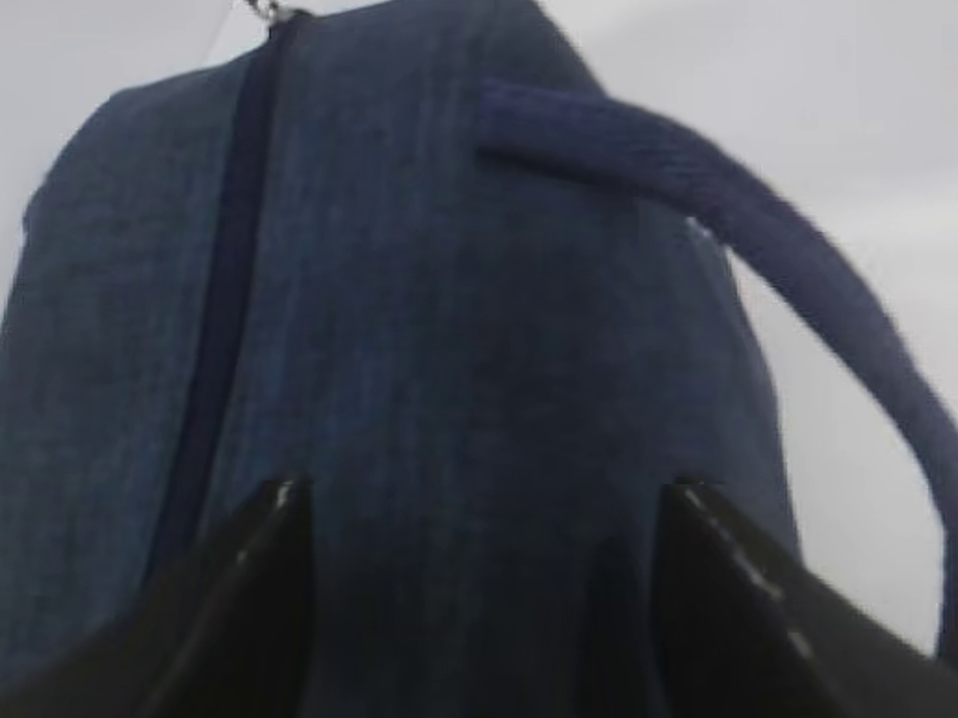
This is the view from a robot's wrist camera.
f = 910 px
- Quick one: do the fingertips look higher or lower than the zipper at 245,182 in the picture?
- The fingertips are lower in the picture.
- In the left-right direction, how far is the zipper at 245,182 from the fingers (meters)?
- Roughly 0.039 m to the left for the zipper at 245,182.
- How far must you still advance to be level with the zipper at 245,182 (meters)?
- 0.044 m forward.
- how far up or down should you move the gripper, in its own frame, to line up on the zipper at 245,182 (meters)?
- For the arm to point straight at the zipper at 245,182, its up/down shift in the gripper frame is 0.040 m up.
